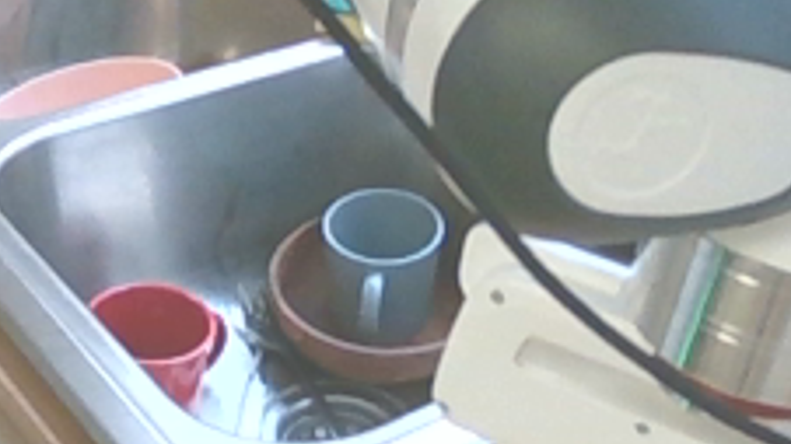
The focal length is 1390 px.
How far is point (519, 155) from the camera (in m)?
0.340
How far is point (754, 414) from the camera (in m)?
0.430
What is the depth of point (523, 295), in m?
0.470
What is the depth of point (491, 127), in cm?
33.9
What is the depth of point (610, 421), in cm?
47.4
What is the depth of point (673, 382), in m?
0.443
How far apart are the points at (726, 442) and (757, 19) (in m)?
0.176
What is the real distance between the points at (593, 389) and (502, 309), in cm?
4.1
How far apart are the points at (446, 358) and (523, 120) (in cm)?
17.9
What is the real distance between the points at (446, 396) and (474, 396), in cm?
1.1
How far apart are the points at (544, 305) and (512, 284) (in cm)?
1.3
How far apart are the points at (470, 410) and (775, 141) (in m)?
0.188
